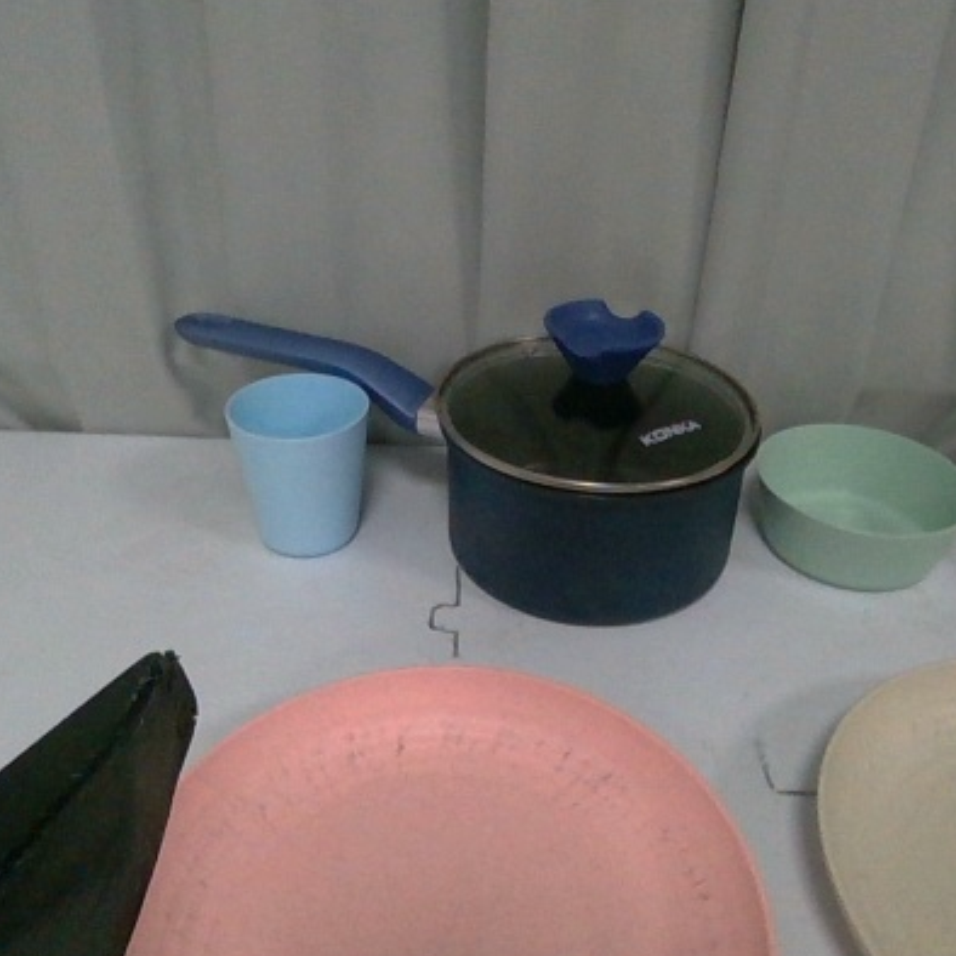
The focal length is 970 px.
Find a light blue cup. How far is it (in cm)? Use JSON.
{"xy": [289, 493], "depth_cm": 52.1}
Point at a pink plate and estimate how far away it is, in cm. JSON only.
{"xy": [423, 845], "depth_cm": 38.2}
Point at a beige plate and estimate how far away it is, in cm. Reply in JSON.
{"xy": [877, 797], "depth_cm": 39.7}
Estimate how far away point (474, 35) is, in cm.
49.2
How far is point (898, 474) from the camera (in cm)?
58.8
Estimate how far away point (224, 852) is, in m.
0.370
